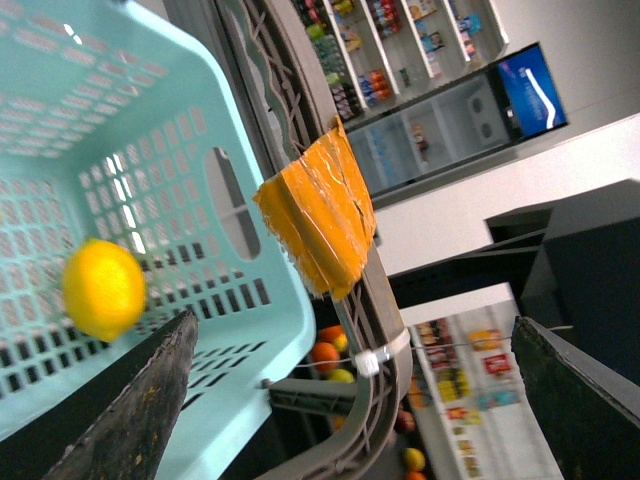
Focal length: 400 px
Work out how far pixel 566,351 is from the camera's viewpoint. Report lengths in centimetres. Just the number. 8.5
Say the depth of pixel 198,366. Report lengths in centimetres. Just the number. 31.8
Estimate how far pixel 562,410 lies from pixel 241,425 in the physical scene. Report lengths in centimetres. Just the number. 17.3
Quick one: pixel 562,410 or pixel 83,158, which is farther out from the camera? pixel 83,158
